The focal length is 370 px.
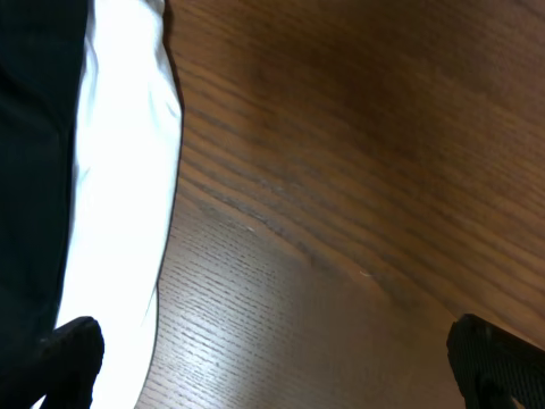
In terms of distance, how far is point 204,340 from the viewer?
9.65 inches

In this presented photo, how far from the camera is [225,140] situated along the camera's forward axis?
0.230m

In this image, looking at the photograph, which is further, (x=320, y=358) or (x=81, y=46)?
(x=320, y=358)

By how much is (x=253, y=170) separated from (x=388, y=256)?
4.05 inches

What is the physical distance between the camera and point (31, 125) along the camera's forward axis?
0.213 meters

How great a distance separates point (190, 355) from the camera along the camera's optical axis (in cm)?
24.6

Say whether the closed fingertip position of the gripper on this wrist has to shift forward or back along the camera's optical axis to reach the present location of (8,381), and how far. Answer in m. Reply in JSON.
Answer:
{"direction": "back", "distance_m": 0.032}

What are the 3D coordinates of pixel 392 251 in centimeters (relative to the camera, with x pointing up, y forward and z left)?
(-3.0, 23.7, -7.7)

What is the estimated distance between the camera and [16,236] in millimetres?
221

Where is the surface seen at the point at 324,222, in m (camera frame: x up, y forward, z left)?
(-0.011, 0.235, -0.033)

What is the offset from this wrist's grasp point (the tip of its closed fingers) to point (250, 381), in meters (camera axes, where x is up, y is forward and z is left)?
(-0.085, 0.153, 0.015)

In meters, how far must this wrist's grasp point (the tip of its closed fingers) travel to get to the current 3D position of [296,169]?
0.149

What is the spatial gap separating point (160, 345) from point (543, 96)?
293 mm

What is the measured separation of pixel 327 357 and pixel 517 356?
191 millimetres

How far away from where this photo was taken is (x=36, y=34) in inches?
8.14

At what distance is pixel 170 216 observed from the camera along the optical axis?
235mm

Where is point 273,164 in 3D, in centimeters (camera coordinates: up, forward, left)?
(2.5, 23.2, 0.0)

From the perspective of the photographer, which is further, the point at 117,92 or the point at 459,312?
the point at 459,312

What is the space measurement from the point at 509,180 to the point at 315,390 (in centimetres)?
18.8

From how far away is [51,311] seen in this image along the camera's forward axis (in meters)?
0.231

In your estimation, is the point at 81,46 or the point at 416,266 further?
the point at 416,266

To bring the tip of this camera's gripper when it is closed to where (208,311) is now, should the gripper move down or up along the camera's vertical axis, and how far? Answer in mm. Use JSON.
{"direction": "down", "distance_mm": 37}

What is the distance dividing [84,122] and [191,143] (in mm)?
63

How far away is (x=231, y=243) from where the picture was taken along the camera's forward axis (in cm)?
23.8

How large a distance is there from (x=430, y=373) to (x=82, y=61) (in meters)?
0.295
